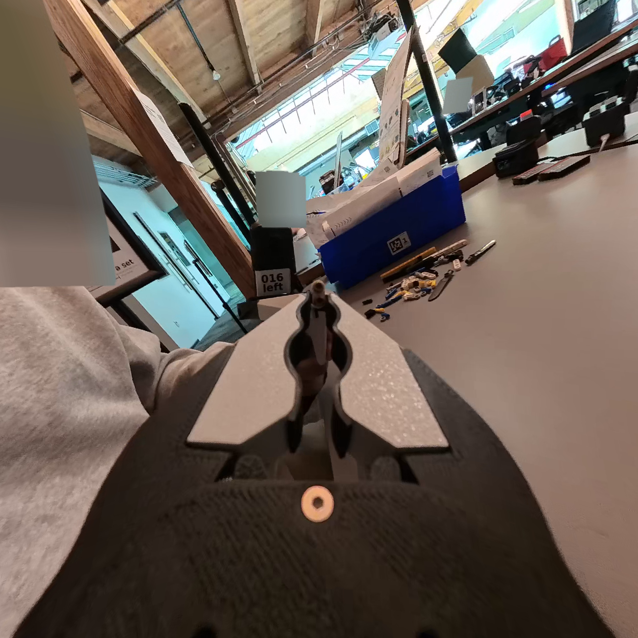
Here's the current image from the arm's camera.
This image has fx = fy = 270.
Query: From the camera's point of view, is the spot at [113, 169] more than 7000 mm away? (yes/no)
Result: no
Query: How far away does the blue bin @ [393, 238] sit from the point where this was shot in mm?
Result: 509
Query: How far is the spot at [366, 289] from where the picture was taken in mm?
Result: 490
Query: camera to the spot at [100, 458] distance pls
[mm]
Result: 192
